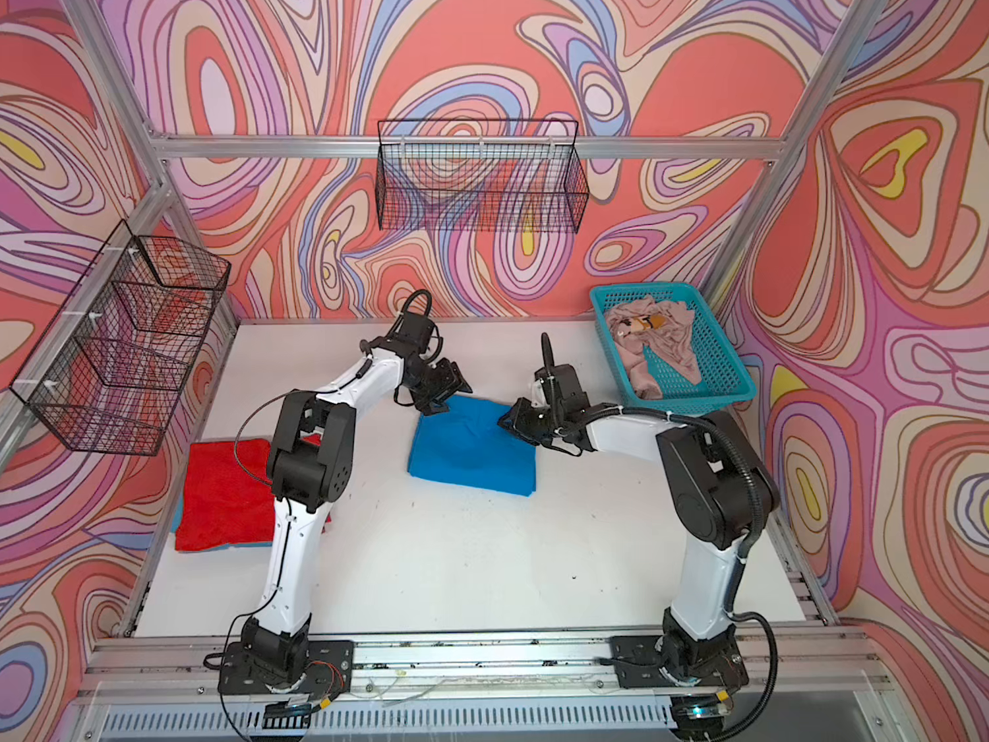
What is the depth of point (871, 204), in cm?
76.2
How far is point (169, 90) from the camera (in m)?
0.858
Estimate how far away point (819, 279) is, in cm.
85.6
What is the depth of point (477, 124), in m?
0.930
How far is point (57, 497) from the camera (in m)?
0.703
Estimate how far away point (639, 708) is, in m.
0.718
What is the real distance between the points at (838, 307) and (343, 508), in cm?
94.4
